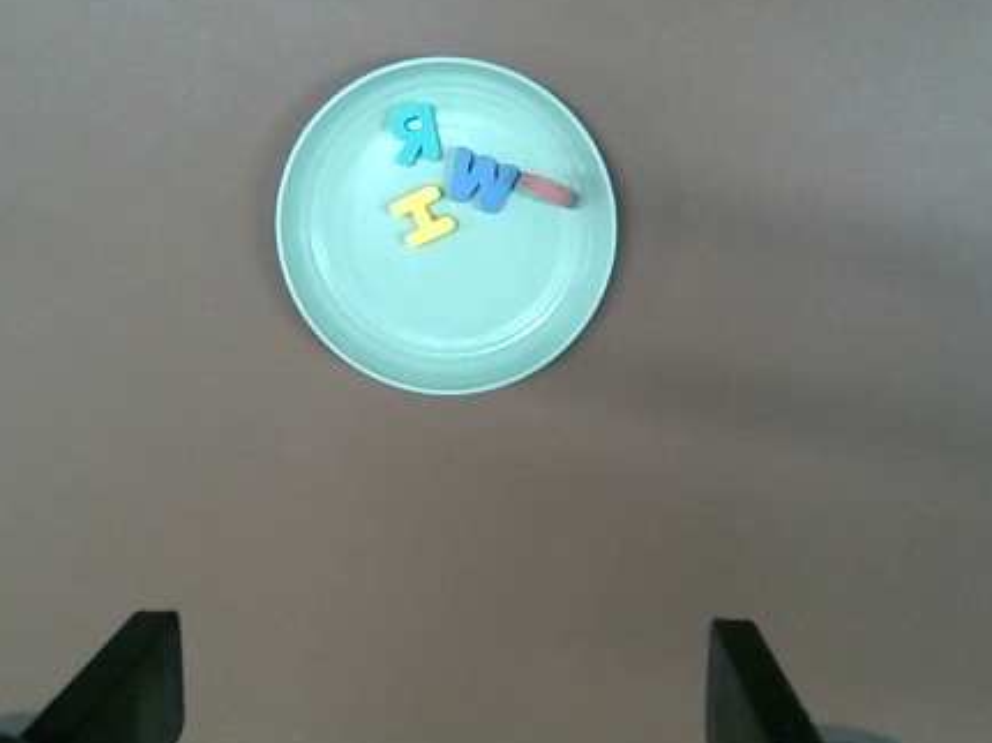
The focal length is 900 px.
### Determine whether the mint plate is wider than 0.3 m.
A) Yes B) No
B)

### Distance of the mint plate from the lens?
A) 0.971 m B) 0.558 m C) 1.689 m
B)

